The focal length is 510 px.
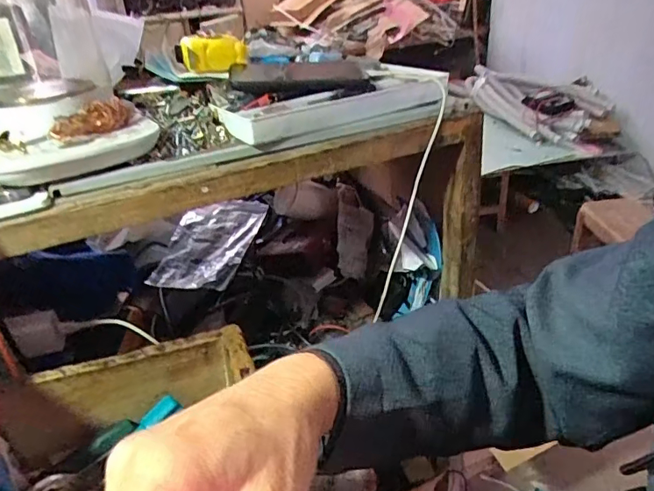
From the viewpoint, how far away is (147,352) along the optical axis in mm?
435

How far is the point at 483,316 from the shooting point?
1.158 feet

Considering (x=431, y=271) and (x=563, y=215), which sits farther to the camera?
(x=563, y=215)

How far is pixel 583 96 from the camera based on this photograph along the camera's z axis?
1983mm

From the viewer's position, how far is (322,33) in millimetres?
2379

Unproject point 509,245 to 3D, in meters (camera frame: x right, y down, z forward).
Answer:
(0.660, -0.002, 1.860)

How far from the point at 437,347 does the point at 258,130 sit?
0.304 meters

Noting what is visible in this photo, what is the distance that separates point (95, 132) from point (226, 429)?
0.387 m

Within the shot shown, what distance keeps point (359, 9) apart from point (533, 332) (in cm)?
216.7

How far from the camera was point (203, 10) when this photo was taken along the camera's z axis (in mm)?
2285

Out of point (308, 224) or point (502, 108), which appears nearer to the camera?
point (308, 224)

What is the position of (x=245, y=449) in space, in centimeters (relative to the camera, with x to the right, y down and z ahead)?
(-3.4, 8.6, 21.8)

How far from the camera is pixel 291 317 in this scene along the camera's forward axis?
83.9 cm

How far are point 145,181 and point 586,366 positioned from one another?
39.9cm

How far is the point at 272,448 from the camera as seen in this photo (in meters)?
0.227

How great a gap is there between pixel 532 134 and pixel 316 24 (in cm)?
109.4

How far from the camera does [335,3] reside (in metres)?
2.323

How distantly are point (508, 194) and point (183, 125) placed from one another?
59.24 inches

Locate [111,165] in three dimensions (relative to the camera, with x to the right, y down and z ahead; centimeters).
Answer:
(-20.7, -7.7, 49.4)

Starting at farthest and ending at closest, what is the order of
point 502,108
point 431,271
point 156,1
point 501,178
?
point 156,1 > point 502,108 > point 501,178 > point 431,271

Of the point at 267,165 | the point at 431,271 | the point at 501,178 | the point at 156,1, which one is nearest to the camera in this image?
the point at 267,165

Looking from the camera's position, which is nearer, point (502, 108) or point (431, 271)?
point (431, 271)

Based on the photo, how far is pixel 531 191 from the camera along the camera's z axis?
1.855 metres
